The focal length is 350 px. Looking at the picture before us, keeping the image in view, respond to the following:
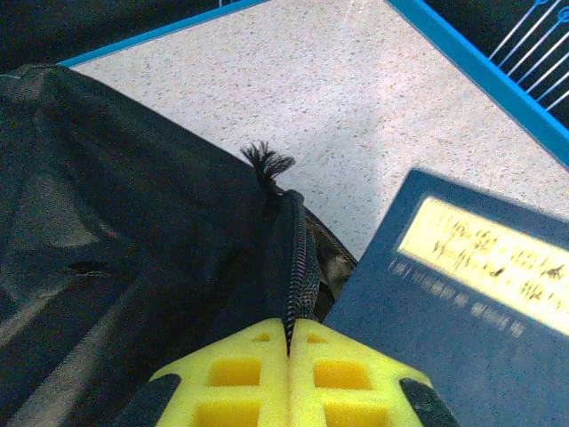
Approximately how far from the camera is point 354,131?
1.342 ft

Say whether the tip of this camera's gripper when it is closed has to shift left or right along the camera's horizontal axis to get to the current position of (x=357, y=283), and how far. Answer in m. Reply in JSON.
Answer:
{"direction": "right", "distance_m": 0.035}

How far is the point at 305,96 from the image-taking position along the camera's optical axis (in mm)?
420

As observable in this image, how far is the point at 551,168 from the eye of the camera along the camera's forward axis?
0.431 metres

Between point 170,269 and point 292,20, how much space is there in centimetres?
37.9

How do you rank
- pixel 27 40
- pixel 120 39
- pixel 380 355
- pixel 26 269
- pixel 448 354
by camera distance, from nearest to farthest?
pixel 380 355, pixel 448 354, pixel 26 269, pixel 27 40, pixel 120 39

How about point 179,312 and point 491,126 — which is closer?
point 179,312

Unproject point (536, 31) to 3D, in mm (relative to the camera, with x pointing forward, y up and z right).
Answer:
(450, 238, 331)

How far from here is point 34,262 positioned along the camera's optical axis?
27.0 cm

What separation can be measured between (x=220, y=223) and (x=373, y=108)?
0.250m

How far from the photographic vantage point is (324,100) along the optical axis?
42.2cm

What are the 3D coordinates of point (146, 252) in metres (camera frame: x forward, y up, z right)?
(0.292, -0.033, -0.117)

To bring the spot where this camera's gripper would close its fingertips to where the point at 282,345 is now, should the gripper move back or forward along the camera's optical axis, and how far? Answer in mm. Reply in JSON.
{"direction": "back", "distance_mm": 18}

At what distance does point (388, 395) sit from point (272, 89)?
0.403 m

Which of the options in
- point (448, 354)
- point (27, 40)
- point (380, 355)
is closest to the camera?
point (380, 355)

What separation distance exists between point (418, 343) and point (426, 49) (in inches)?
18.43

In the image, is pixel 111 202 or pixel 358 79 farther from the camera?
pixel 358 79

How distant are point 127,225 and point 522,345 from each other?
284mm

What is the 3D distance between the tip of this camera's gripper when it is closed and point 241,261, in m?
0.207

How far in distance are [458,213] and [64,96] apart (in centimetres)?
33.3

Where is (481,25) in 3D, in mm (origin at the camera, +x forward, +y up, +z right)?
(500, 274, 288)

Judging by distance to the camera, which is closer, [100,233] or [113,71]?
[100,233]

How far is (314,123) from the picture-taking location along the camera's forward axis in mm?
405

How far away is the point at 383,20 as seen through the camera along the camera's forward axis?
0.503m

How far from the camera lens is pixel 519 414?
0.132 meters

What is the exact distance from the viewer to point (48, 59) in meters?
0.395

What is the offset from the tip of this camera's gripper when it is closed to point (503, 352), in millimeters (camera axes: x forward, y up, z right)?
(48, -23, 89)
